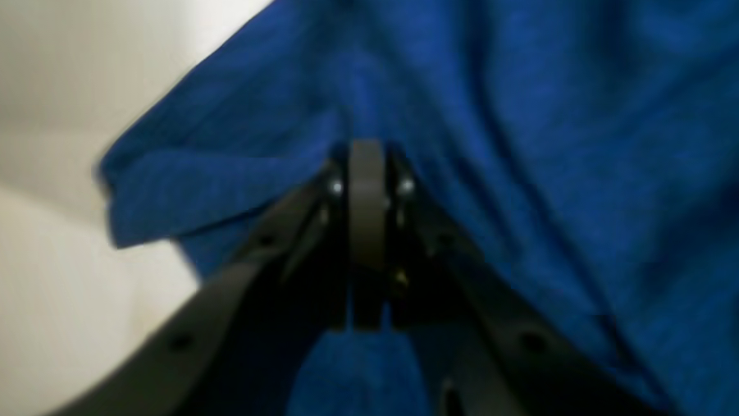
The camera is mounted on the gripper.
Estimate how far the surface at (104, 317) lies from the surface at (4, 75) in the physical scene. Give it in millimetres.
130 mm
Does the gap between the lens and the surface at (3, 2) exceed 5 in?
yes
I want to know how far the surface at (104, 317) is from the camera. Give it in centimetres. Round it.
21 cm
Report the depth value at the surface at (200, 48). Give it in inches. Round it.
7 in
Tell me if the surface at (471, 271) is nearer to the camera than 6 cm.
no
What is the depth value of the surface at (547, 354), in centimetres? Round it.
6 cm
